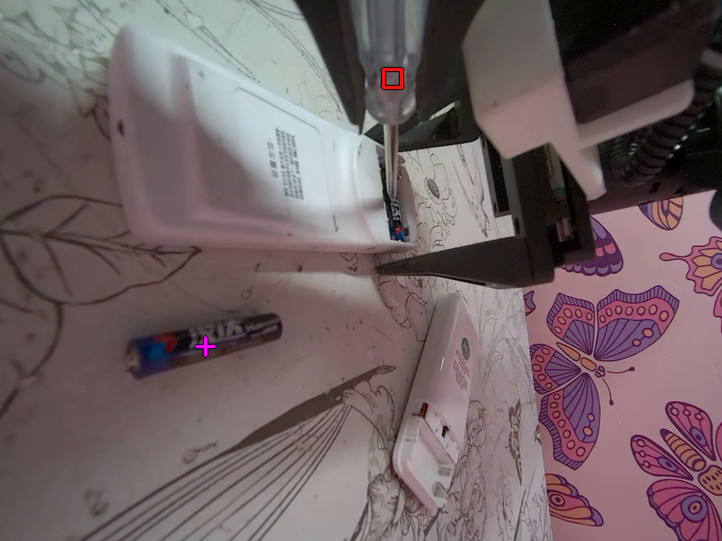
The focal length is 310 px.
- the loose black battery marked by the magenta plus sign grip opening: 1.0 cm
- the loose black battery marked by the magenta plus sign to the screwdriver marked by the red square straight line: 8.5 cm
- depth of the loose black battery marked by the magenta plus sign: 9.0 cm
